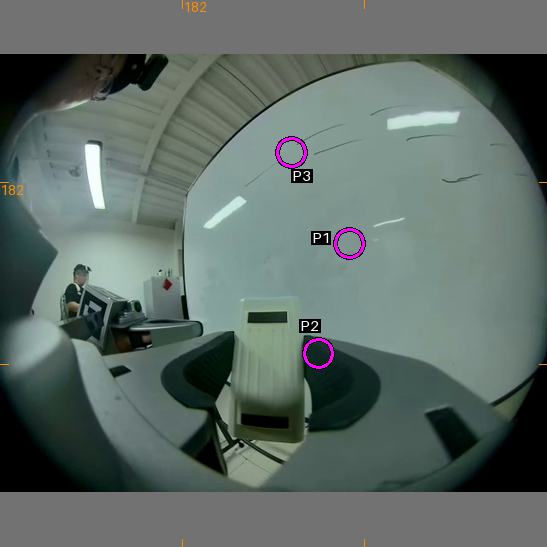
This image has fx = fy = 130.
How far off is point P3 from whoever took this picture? Approximately 8.5in.
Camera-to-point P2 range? Approximately 2.2in.
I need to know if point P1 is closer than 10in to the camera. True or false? True.
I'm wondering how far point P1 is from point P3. Approximately 9.0in.
